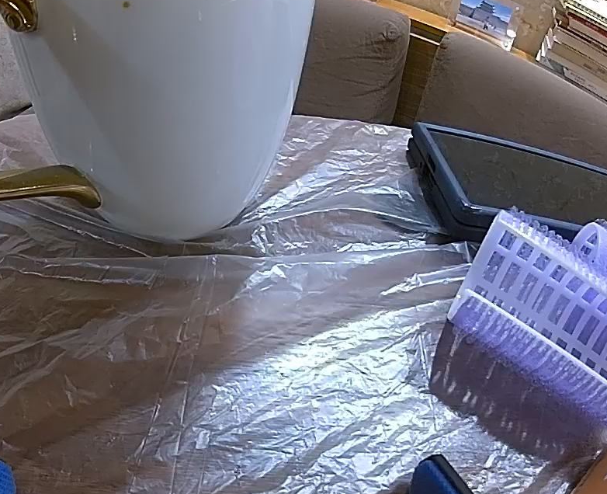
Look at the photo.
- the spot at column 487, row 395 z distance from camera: 0.13 metres.
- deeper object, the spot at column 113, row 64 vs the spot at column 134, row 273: The spot at column 134, row 273.
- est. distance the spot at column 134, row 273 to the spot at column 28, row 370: 0.05 metres.
